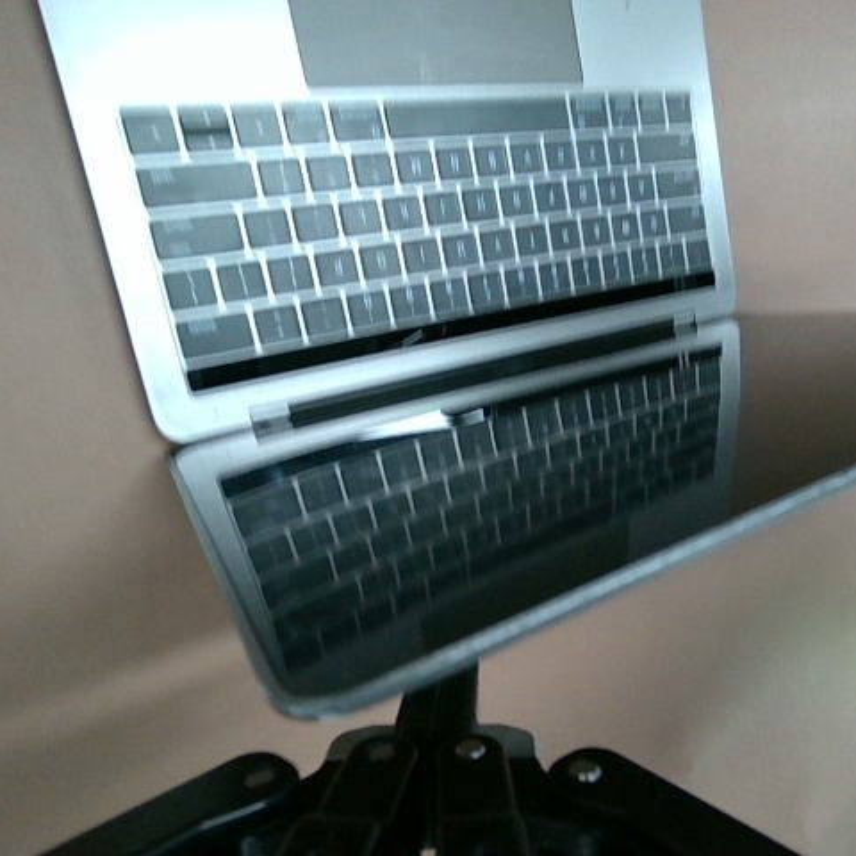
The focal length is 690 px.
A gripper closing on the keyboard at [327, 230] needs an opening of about 100 millimetres.
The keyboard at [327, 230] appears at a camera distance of 277 millimetres.
